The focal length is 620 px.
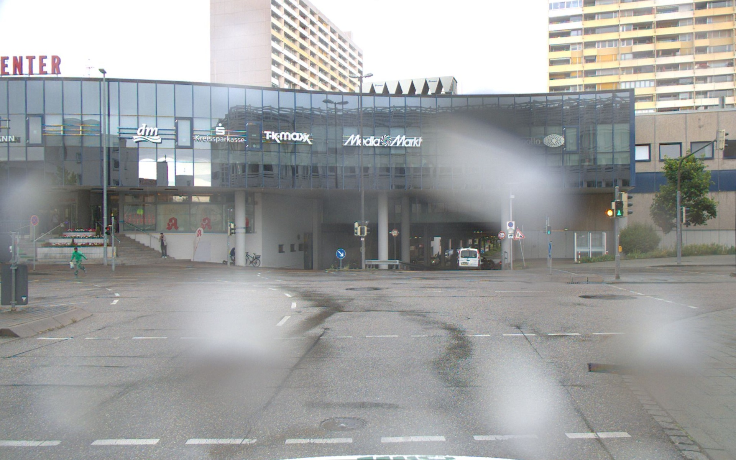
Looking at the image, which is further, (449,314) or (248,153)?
(248,153)

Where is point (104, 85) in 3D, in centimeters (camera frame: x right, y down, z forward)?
(-1795, -893, 4127)

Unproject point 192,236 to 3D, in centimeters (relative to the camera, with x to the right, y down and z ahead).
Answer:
(-1402, 77, 4786)

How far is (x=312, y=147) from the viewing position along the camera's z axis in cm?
4596

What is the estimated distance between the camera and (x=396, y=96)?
47.3 m

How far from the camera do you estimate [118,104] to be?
41.9 m

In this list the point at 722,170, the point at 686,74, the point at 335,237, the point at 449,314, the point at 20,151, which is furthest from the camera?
the point at 335,237

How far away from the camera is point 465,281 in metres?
22.4

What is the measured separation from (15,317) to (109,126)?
111 feet

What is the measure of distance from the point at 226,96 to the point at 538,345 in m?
38.7

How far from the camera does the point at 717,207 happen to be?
167 feet

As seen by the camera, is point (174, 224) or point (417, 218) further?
point (417, 218)

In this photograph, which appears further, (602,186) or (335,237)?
(335,237)

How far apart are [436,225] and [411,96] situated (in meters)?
22.6

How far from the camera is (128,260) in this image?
1706 inches

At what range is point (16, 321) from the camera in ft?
33.7

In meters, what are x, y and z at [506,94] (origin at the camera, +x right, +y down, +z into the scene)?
(10.20, -9.64, 47.65)

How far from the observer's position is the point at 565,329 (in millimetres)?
9890

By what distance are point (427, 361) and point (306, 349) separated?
6.04 ft

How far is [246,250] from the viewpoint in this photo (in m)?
47.2

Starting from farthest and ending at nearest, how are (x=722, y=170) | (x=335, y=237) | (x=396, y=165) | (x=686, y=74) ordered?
(x=335, y=237)
(x=722, y=170)
(x=396, y=165)
(x=686, y=74)

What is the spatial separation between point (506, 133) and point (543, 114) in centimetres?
311

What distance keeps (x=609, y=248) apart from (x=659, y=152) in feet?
28.7
